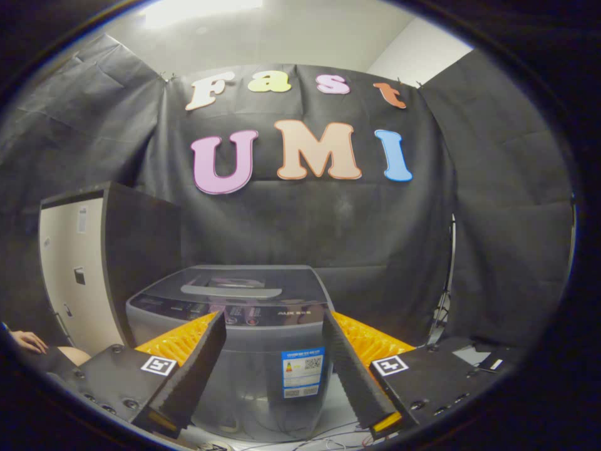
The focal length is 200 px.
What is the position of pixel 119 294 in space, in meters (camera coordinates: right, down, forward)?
(-0.321, 0.141, 0.240)

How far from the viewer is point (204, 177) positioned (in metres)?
0.746

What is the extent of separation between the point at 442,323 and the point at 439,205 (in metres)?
0.745

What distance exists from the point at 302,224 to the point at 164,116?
0.984 metres

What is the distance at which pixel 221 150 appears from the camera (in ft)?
2.508

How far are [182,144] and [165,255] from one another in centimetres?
65.9

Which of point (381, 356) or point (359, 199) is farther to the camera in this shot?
point (359, 199)

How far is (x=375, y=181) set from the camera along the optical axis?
2.571 feet

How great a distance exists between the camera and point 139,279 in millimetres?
313

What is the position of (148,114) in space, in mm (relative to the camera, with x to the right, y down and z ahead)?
(-784, -705, 701)

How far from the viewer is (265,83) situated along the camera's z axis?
805 mm

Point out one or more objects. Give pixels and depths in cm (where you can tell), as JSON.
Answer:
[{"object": "washing machine", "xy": [251, 351], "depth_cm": 20.4}, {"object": "pale cabinet", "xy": [76, 275]}, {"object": "black cloth wall", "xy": [376, 238], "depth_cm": 76.3}, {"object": "blue label", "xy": [303, 373], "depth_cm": 20.8}, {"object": "long handle", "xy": [231, 291], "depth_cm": 36.5}]

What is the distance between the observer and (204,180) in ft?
2.445

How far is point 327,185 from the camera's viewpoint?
0.764 meters

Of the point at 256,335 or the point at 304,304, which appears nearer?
the point at 256,335

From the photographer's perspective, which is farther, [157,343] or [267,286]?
[267,286]

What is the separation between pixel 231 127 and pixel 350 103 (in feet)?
1.903

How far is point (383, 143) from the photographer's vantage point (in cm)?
80.4
